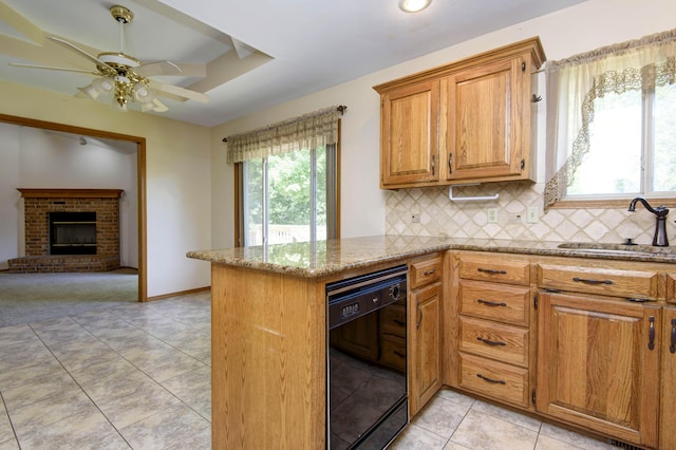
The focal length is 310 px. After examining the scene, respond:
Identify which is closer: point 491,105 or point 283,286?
point 283,286

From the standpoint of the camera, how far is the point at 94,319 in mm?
3539

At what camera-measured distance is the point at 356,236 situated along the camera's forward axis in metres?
3.17

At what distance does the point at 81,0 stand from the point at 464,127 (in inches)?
112

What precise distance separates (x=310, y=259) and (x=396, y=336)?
2.04ft

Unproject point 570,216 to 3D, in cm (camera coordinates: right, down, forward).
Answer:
(153, -6, 206)

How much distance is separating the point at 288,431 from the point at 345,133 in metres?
2.68

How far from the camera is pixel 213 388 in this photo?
145 cm

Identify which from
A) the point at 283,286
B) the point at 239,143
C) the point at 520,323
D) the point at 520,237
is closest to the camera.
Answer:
the point at 283,286

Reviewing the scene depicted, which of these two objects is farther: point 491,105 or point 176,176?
point 176,176

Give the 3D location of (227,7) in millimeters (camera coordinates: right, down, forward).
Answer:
(-723, -1423, 2055)

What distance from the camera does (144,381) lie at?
218 cm

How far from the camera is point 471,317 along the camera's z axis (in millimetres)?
1931

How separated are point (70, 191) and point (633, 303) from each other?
30.7 feet

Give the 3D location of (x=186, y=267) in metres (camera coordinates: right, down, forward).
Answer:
(-2.26, 0.64, 4.68)

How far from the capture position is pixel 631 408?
4.83 ft

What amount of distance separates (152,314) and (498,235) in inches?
149

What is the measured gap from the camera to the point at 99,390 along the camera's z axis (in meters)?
2.06

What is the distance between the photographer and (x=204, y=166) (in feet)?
15.9

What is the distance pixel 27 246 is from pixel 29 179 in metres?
1.49

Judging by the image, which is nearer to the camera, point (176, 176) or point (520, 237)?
point (520, 237)

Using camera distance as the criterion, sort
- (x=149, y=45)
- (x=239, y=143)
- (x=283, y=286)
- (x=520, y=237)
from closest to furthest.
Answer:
(x=283, y=286) < (x=520, y=237) < (x=149, y=45) < (x=239, y=143)

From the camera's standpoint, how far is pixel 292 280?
114 centimetres
